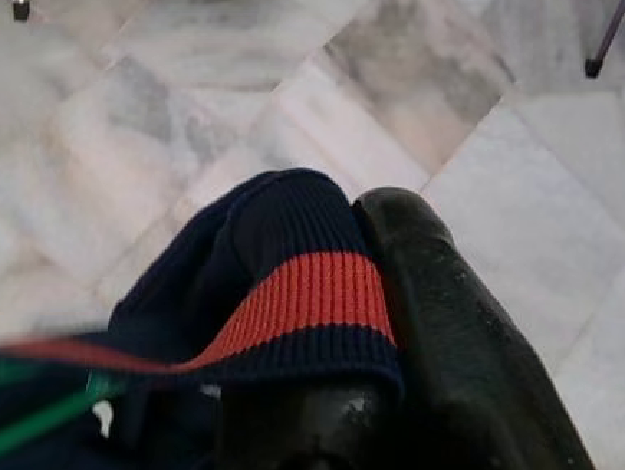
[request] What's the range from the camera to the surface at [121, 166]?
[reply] 86.6 cm.
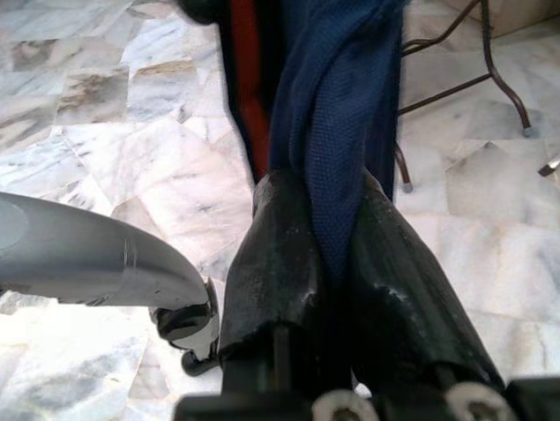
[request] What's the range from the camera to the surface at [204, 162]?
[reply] 117.0 cm.
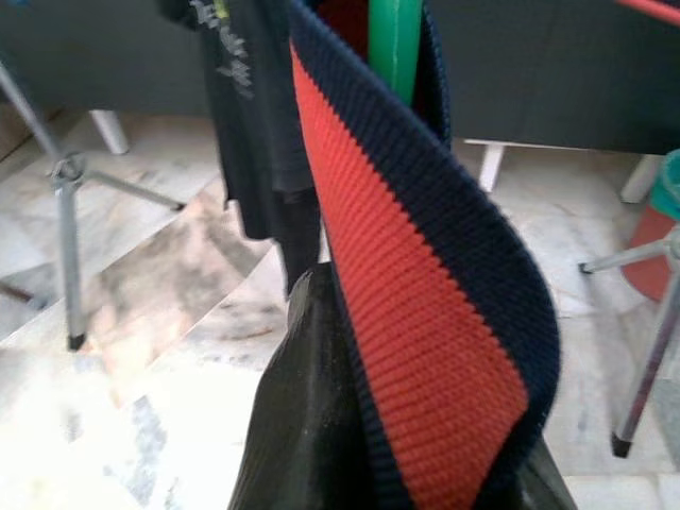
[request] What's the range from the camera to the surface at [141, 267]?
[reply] 100.4 cm.
